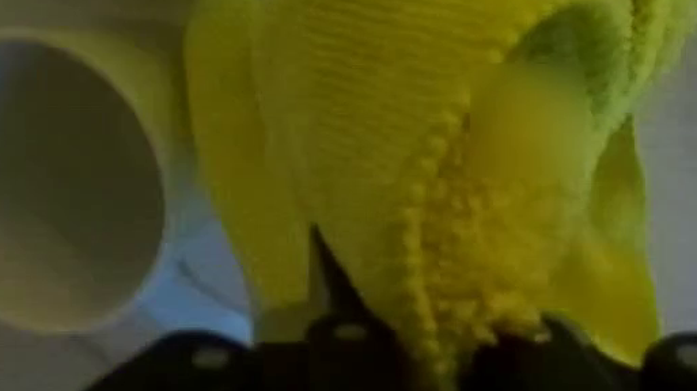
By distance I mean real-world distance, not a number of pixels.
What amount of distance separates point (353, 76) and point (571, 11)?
32mm

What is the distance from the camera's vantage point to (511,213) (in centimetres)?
14.6

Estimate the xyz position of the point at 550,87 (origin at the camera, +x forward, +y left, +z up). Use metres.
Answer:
(0.150, -0.029, 0.016)

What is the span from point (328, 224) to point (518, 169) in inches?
1.11

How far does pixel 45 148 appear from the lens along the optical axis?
287 millimetres

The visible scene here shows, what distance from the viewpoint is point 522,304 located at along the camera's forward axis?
142mm

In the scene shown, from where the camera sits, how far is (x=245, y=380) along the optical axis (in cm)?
12.1

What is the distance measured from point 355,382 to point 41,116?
0.192 meters

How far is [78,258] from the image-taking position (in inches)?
11.10

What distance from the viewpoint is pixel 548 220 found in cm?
14.9

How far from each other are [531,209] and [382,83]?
28 mm

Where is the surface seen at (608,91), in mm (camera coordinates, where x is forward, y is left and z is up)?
(155, -38, 16)

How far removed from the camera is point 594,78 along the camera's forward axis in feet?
0.503

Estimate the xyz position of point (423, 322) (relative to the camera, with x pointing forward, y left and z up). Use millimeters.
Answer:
(137, -10, -17)

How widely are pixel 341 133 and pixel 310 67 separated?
0.040 feet

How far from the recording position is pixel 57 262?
27.9 centimetres

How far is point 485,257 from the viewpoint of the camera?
144 mm
